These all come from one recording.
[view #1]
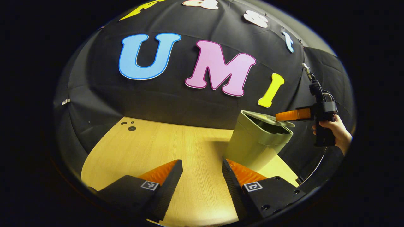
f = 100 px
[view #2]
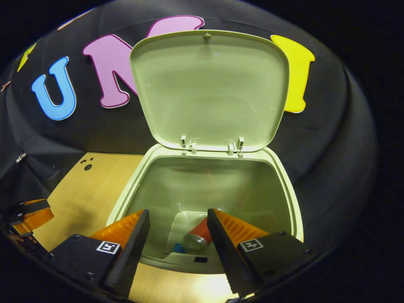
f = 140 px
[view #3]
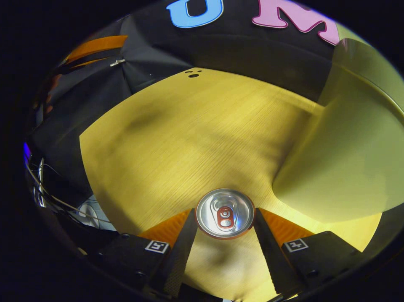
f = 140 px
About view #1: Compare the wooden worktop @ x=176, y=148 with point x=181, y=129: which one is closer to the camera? The wooden worktop @ x=176, y=148
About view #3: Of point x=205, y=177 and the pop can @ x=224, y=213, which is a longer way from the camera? Point x=205, y=177
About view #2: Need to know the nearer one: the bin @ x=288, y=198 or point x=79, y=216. The bin @ x=288, y=198
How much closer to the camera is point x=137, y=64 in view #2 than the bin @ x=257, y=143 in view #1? 16.0 cm
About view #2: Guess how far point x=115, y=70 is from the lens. About 25.3 cm
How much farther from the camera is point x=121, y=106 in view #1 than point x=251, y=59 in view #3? 12.2 cm
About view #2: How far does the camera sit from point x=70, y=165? About 53.2 cm
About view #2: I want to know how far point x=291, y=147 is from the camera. About 47.2 cm
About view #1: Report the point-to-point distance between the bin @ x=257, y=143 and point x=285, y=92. About 67.7 cm
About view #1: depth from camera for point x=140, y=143 About 42.1 cm
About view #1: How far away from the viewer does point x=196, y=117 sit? About 64.1 cm
